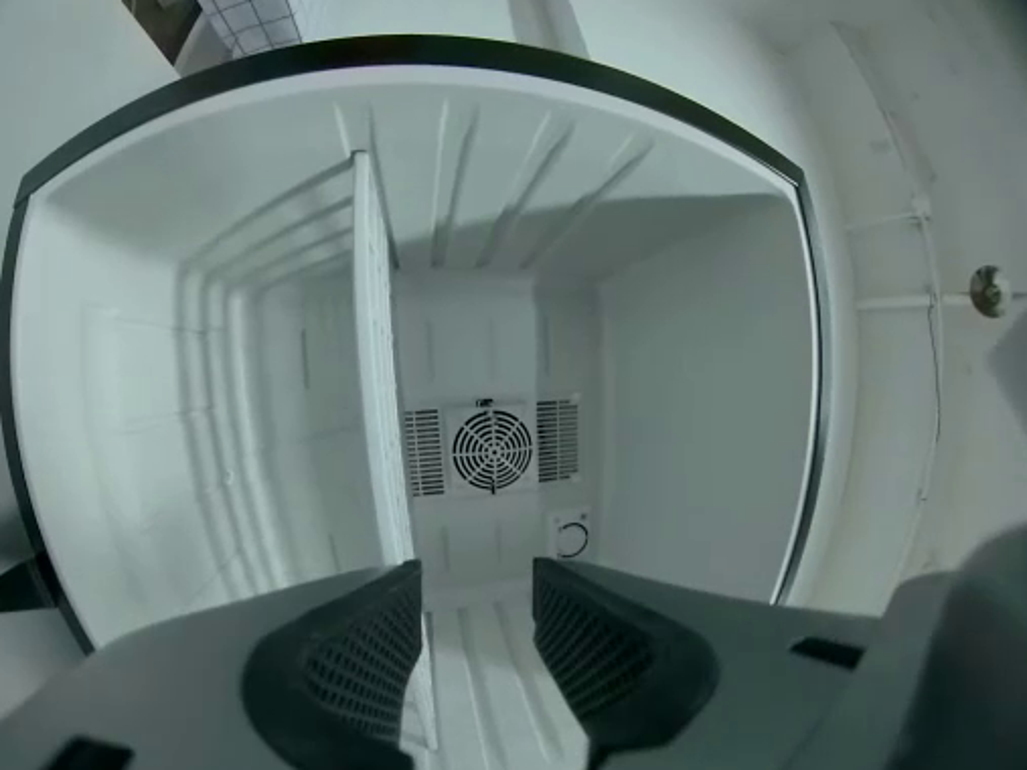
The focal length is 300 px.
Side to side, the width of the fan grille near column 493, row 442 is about 8.2 cm.
